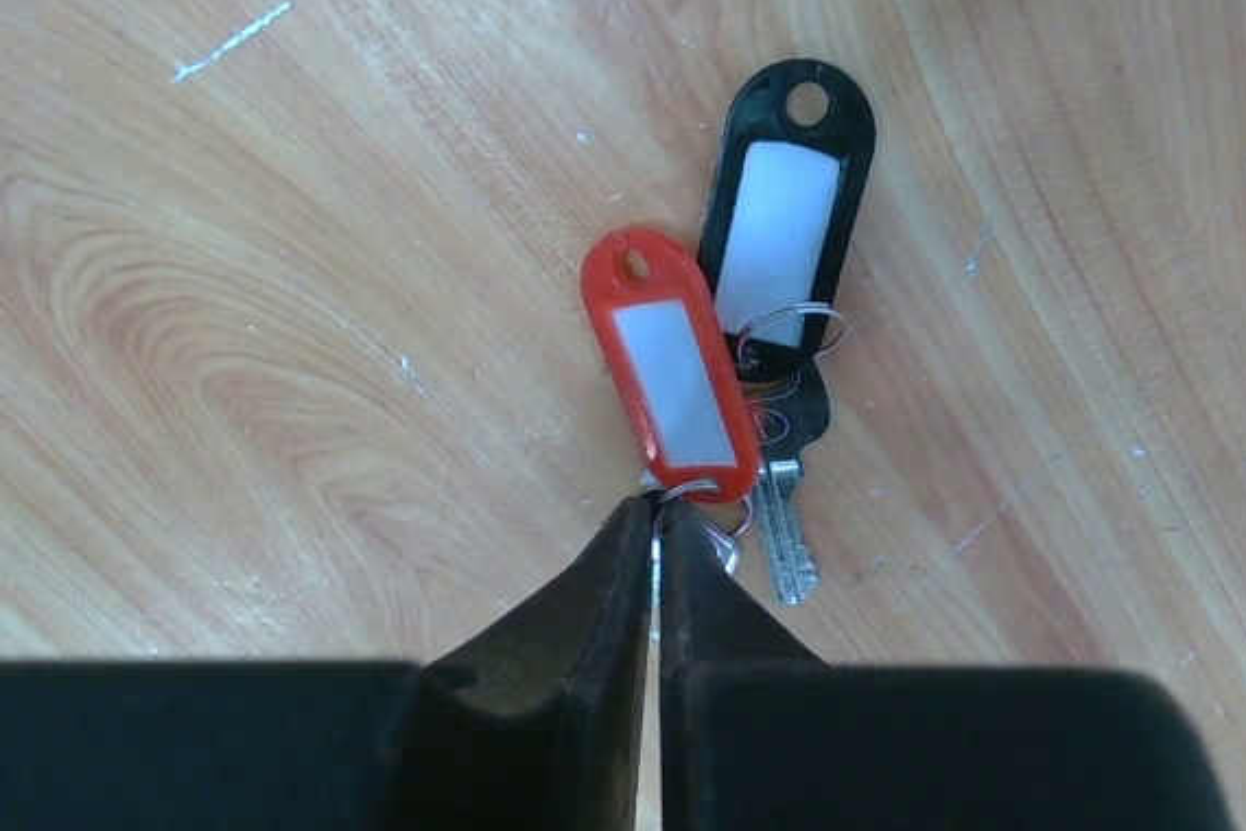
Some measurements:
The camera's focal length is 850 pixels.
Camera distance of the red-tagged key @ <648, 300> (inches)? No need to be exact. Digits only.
5
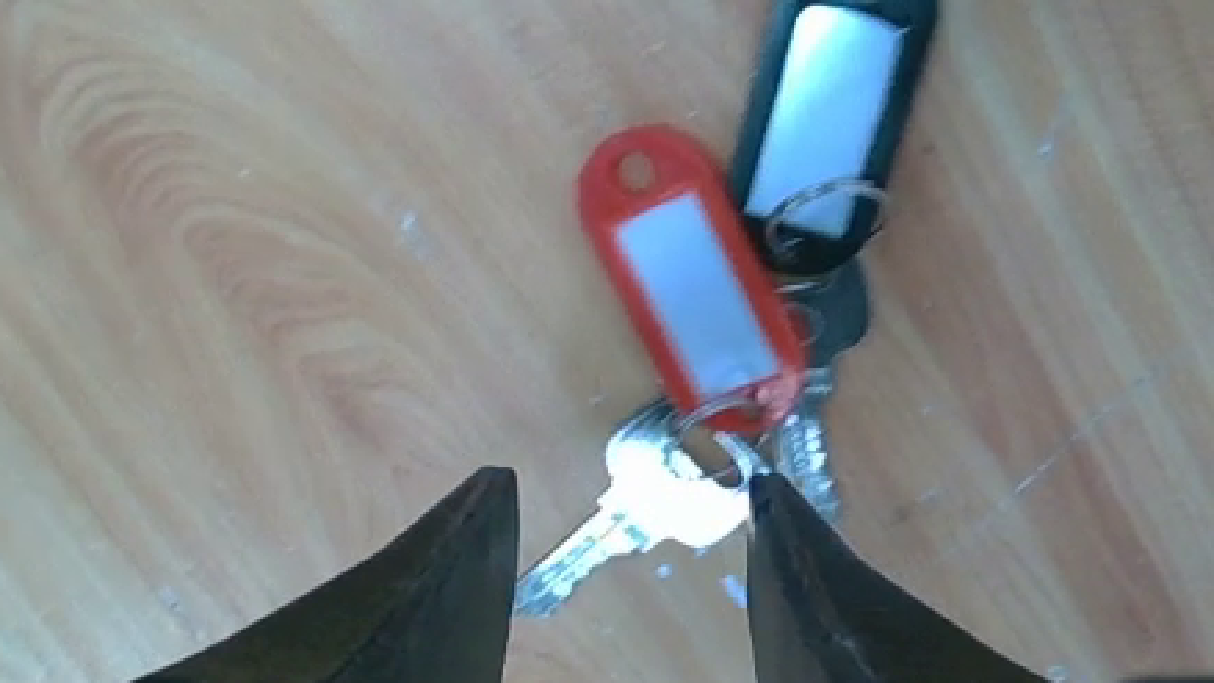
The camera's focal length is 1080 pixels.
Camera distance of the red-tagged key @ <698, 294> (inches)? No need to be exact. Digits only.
6
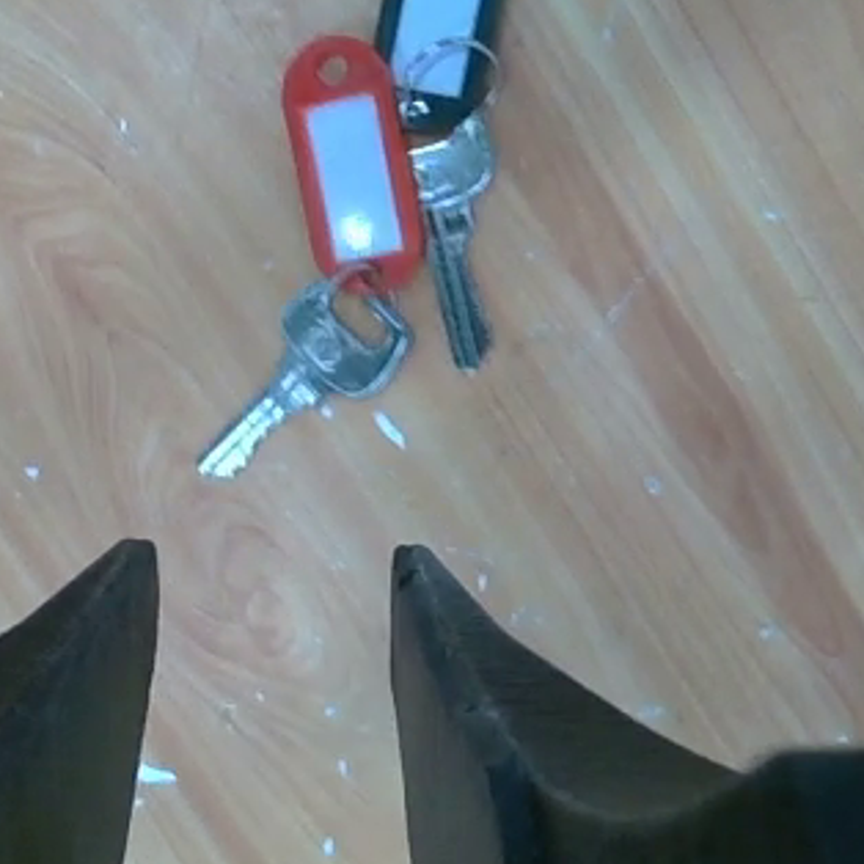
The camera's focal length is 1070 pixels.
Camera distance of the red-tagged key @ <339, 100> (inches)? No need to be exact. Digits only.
8
